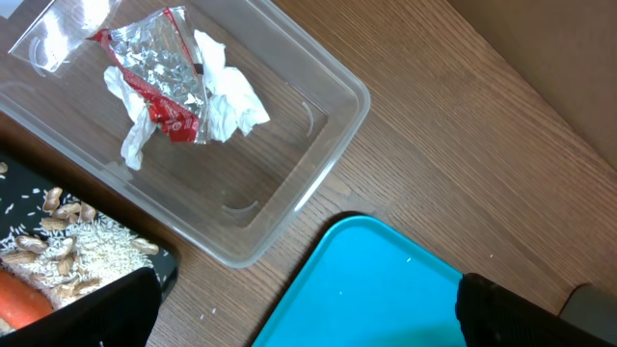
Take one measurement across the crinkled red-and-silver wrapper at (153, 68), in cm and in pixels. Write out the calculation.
Physical size ≈ 10.7 cm
Endpoints: (137, 22), (179, 141)
Size in pixels = √((179 − 137)² + (141 − 22)²) = 126 px
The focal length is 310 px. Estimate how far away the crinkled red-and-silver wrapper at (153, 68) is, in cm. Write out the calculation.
Depth = focal length × physical size ÷ size in pixels = 310 × 10.7 ÷ 126 = 26.3 cm
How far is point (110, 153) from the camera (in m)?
0.32
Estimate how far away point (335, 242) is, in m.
0.36
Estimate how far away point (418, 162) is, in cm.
37.7
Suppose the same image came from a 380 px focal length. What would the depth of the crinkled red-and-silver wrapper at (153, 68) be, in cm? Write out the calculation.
Depth = focal length × physical size ÷ size in pixels = 380 × 10.7 ÷ 126 = 32.3 cm
